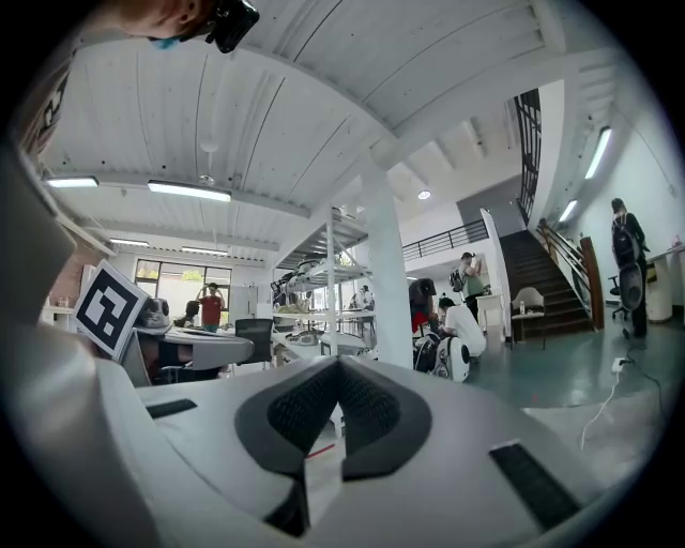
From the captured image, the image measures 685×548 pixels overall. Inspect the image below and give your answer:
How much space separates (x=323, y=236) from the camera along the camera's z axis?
5.146 ft

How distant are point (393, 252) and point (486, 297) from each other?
76.30 inches

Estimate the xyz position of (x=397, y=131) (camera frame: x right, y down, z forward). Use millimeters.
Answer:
(575, -1422, 1256)

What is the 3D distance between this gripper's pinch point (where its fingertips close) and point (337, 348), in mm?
1166

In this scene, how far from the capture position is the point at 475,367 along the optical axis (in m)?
1.201

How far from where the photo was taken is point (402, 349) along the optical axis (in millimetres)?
1178

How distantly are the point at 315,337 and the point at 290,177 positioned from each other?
205.6 cm

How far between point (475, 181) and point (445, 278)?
13.002ft

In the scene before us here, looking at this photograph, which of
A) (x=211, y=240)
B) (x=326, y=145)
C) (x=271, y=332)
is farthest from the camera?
(x=211, y=240)

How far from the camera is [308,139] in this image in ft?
4.571

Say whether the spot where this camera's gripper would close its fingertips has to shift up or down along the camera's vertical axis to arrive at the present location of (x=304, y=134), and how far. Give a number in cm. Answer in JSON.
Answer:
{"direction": "up", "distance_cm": 146.9}

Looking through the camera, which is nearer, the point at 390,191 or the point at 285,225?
the point at 390,191

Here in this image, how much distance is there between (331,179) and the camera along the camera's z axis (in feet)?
6.596

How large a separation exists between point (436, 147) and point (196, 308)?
7.064 m

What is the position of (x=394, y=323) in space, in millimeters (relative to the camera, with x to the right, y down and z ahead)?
(427, 398, 1204)

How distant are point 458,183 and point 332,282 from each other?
22.104 ft

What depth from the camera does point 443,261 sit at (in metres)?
5.332

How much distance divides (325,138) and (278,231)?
2.369 m

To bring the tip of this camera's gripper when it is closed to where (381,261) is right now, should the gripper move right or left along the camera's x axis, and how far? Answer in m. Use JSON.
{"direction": "right", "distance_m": 0.359}

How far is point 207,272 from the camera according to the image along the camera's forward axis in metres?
4.319

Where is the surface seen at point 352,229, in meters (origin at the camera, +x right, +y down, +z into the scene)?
(0.121, -0.422, 1.523)

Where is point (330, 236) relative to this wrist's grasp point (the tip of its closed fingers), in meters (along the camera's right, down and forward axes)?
(-0.071, -0.347, 1.147)

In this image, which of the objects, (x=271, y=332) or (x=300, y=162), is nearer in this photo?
(x=300, y=162)

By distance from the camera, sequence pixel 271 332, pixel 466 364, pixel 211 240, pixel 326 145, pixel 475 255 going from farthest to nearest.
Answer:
pixel 211 240 → pixel 475 255 → pixel 271 332 → pixel 326 145 → pixel 466 364

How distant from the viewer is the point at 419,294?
2178 millimetres

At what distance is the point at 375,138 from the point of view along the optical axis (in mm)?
1415
